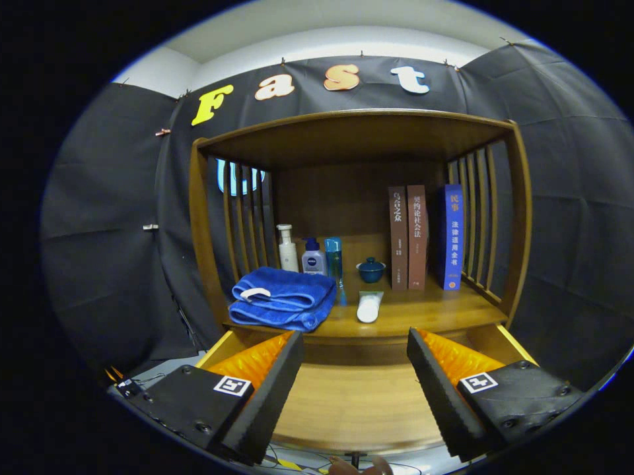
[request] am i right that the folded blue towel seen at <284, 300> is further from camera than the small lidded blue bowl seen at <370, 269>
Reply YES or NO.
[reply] NO
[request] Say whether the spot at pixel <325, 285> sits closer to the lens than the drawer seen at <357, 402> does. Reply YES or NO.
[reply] NO
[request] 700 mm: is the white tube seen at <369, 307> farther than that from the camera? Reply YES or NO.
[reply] NO
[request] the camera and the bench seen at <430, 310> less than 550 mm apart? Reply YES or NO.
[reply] YES
